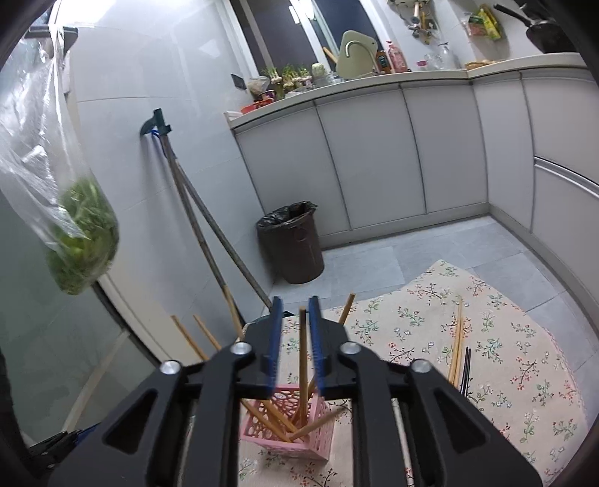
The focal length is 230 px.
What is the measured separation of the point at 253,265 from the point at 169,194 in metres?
0.482

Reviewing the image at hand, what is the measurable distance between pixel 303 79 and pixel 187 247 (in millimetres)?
1372

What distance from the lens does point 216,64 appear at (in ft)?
2.915

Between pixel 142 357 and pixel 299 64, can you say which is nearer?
pixel 142 357

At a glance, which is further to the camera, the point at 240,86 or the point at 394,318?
the point at 240,86

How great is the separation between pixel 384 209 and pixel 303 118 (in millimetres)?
572

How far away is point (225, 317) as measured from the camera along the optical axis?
27.12 inches

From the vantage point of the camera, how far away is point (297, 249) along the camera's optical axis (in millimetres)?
947

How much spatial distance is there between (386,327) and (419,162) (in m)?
0.881

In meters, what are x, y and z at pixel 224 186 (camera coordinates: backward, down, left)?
(-0.839, -0.235, 0.272)

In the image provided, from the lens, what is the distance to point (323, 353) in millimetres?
77

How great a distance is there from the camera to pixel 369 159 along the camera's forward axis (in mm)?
947

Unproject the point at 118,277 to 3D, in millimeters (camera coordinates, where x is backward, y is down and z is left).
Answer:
(-267, 43, 261)

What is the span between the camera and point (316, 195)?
3.536 ft

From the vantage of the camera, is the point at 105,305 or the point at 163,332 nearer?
the point at 105,305

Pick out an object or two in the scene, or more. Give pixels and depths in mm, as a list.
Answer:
- dark bin [292,244]: 933 mm
- pink perforated holder [284,438]: 166 mm
- black chopsticks [466,370]: 219 mm

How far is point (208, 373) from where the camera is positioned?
63mm

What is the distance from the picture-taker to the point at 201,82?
74.3 centimetres
